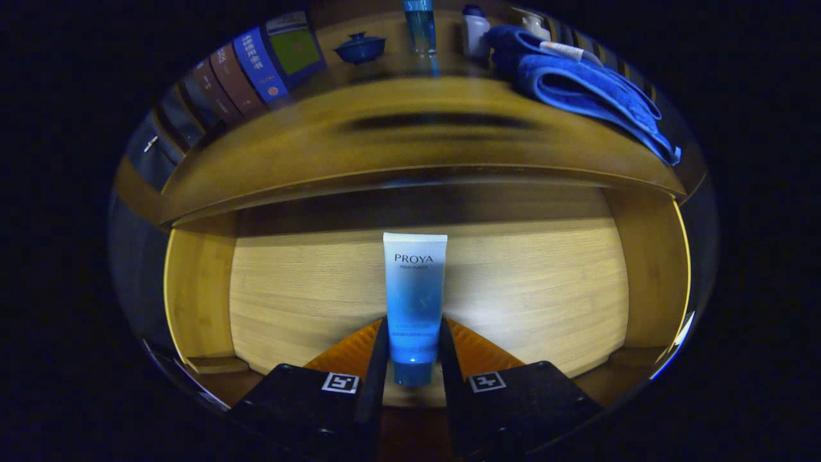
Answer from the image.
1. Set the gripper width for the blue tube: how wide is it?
roughly 33mm
